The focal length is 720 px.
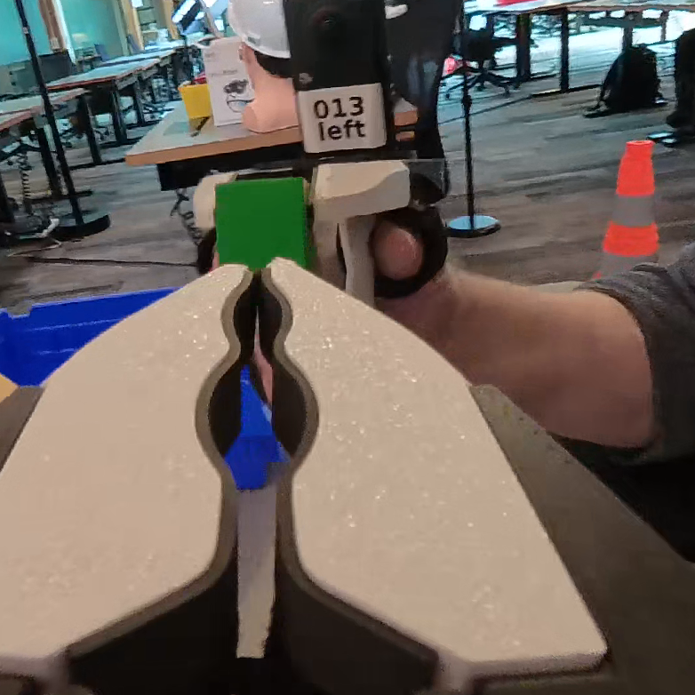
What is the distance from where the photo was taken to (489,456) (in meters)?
0.087

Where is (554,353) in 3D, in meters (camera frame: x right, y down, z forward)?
(0.111, 0.002, 0.418)

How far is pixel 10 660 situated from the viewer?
0.060 metres

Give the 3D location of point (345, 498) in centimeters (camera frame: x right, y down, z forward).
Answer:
(-0.1, 1.6, 7.9)

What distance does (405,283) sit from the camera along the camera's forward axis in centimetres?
26.8

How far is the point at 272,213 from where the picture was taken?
194 millimetres

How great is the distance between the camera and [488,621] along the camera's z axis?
0.226ft

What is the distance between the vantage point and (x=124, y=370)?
0.094 meters

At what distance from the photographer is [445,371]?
0.327ft

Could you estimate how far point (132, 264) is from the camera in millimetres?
3499

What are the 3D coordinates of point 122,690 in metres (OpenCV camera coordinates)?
(-0.022, 0.032, 0.066)

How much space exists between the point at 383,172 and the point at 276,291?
12.7cm

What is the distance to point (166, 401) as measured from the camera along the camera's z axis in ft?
0.295
